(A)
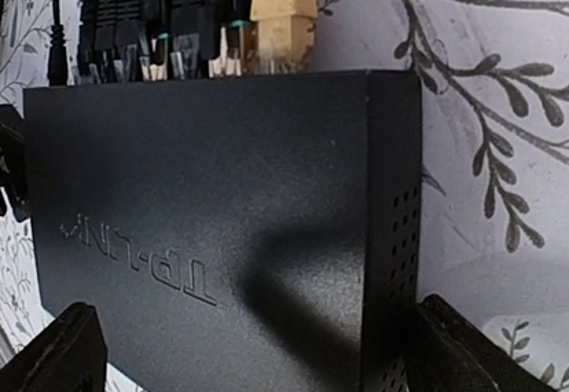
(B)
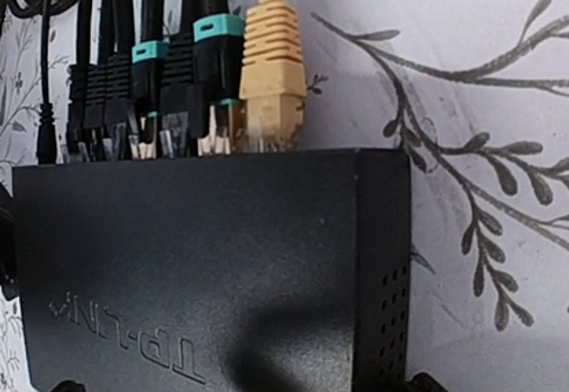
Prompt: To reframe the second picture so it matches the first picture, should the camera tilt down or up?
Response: down

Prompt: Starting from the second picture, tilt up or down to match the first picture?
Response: down

